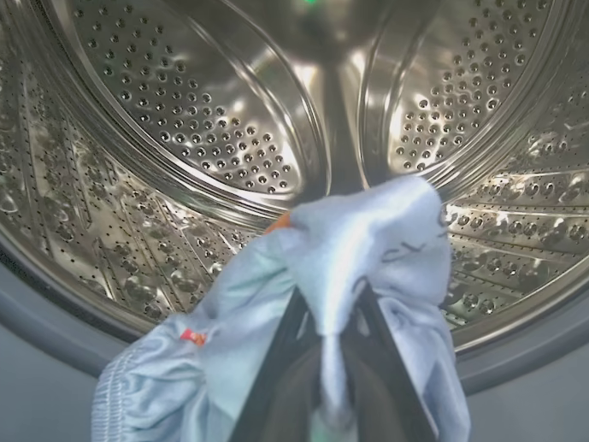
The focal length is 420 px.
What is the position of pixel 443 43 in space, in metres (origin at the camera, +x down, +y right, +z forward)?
(-0.151, 0.126, 0.346)

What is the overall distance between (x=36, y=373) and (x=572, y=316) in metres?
0.239

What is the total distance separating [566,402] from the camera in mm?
180

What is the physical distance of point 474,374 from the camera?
22.3cm

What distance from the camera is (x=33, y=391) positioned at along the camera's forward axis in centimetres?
17.4

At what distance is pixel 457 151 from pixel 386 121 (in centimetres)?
7.7

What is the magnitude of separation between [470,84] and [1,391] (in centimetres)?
37.5

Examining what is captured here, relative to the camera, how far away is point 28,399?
17.0cm

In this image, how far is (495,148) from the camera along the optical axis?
0.386 metres

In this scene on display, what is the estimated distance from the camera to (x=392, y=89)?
369 millimetres

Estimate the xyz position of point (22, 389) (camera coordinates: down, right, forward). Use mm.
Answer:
(63, -101, 170)

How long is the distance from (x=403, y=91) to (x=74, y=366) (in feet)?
1.030

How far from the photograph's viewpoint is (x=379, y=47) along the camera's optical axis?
350mm

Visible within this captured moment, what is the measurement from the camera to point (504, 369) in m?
0.211
